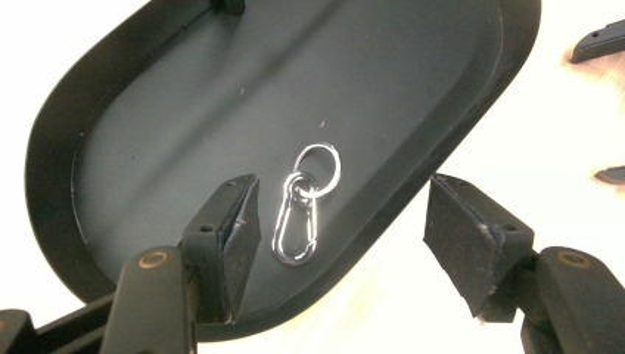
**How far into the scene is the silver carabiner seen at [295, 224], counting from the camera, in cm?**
Around 17.2 centimeters.

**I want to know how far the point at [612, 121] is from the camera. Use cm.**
Around 20.8 centimeters.

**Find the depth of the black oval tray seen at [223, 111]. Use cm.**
Around 17.8 centimeters.

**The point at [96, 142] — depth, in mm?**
Around 166 millimeters.

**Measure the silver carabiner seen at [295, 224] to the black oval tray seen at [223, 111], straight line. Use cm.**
Around 7.5 centimeters.

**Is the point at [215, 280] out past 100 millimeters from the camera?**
No.

